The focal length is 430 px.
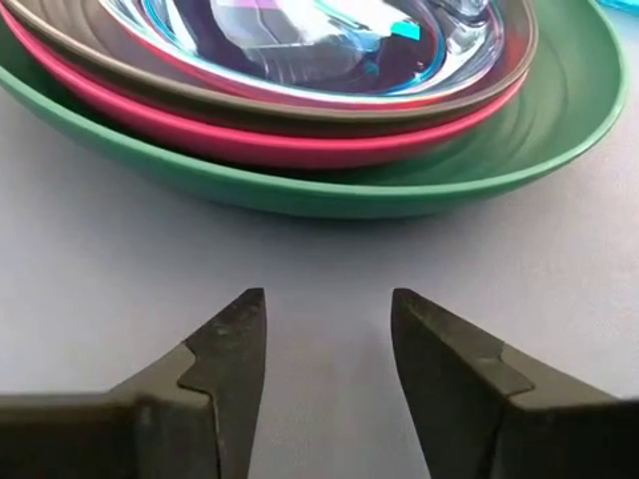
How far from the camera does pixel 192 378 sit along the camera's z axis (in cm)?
6.2

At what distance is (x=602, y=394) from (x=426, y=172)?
0.317 feet

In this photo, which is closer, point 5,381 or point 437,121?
point 5,381

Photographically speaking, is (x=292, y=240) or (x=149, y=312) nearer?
(x=149, y=312)

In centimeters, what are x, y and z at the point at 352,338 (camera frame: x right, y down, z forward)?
(0.9, 2.7, 12.1)

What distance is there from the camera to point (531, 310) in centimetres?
13.8

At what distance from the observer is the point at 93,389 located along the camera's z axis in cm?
10.0

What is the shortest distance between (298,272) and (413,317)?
48 mm

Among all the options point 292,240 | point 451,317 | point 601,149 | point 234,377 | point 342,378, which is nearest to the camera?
point 234,377

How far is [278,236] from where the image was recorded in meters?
0.138

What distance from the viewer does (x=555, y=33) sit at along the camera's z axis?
0.183 metres

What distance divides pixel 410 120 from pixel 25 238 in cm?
11.3

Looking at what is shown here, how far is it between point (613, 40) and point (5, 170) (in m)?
0.219

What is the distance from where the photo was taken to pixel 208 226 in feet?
0.443

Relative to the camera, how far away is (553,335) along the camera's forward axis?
0.437 feet

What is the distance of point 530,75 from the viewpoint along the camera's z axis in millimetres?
179

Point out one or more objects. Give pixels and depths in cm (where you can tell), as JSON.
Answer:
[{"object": "hot-pink plate", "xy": [268, 148], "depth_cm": 10.8}, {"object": "large dark green plate", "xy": [425, 180]}]

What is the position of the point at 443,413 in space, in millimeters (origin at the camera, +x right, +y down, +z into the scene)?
(23, 32, 81)
